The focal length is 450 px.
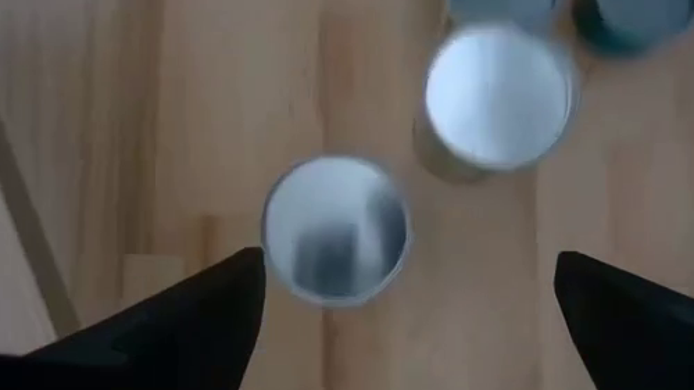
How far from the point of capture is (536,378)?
0.911ft

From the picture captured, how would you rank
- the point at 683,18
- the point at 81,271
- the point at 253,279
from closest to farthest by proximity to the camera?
the point at 253,279 → the point at 683,18 → the point at 81,271

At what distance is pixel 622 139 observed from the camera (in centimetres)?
28.0

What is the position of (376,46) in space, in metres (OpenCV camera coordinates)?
(0.020, -0.100, 0.302)

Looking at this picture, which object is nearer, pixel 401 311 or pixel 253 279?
pixel 253 279

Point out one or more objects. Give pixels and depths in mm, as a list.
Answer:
- blue-grey topped can (335,231): 201 mm

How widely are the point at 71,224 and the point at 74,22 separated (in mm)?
141

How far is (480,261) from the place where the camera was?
0.938 feet

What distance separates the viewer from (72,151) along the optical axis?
32.2 cm

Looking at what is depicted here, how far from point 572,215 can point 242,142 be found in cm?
22.4

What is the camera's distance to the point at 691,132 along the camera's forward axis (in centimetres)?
27.5

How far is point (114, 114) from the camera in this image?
0.320m

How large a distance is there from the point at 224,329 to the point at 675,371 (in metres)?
0.077

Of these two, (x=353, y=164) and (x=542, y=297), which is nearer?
(x=353, y=164)

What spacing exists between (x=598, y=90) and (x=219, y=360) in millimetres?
292

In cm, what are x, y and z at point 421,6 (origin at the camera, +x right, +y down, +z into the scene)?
(5.0, -12.7, 30.0)

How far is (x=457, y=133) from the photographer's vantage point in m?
0.198

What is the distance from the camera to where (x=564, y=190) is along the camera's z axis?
28.2cm
